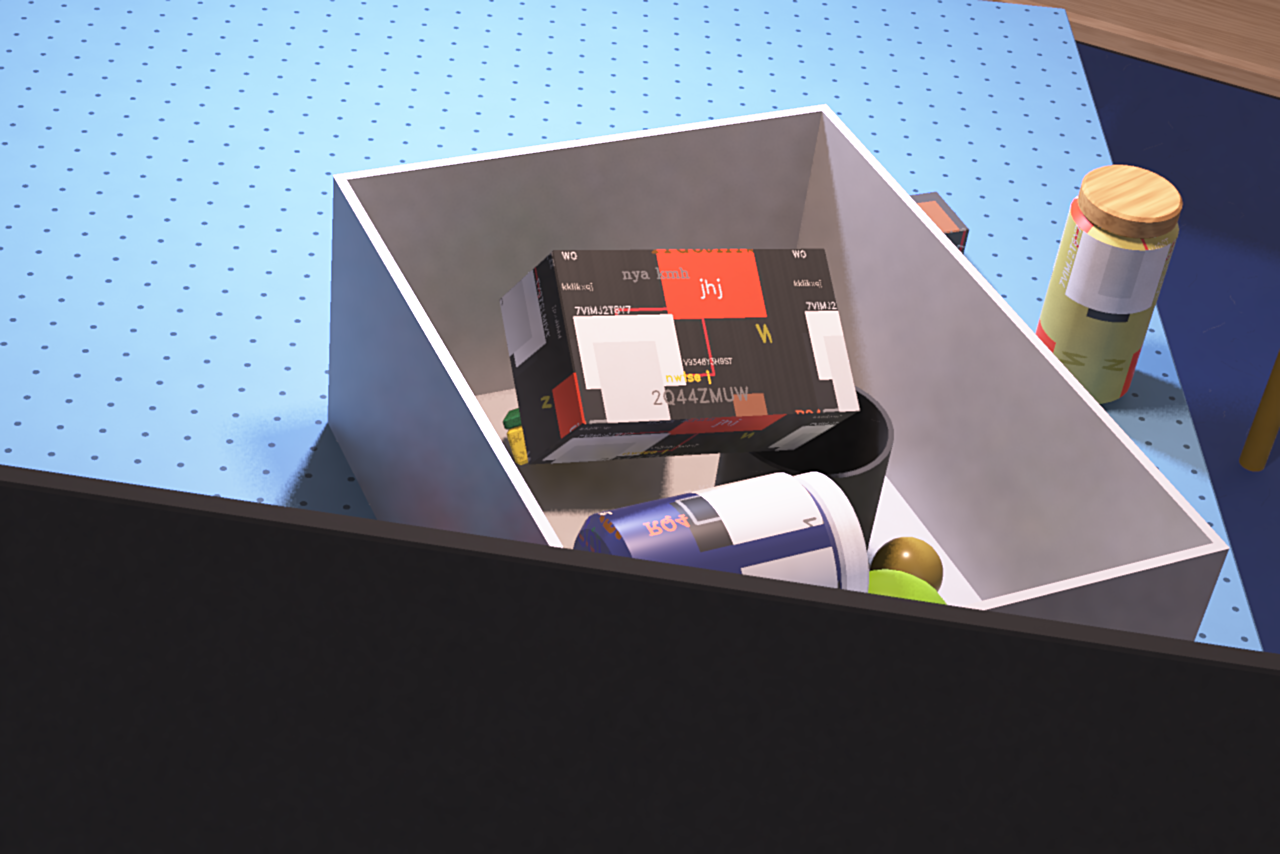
What's the distance to the box at pixel (675, 353) from the camera position?
Options: 1049 mm | 324 mm | 180 mm | 583 mm
Answer: 1049 mm
What's the distance to the jar at pixel (1109, 276) from the camera position?
Options: 2792 mm | 1294 mm
Answer: 1294 mm
What's the distance to the surface at (614, 182) from the camera position?
Options: 2463 mm | 1239 mm
Answer: 1239 mm
What's the distance to the surface at (741, 202) from the camera position?
Options: 2231 mm | 1289 mm
Answer: 1289 mm
